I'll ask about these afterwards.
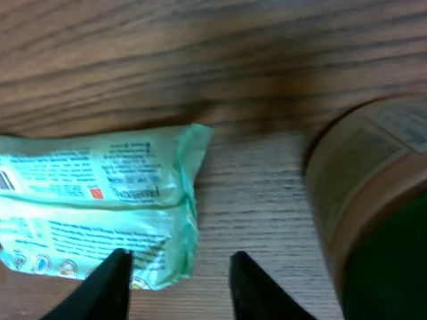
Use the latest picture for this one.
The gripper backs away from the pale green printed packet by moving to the right.
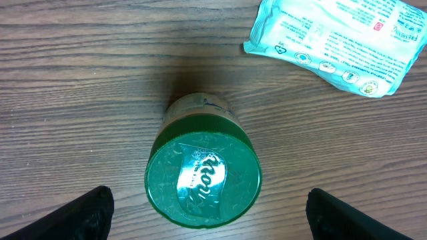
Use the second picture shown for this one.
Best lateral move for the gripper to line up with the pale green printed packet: right.
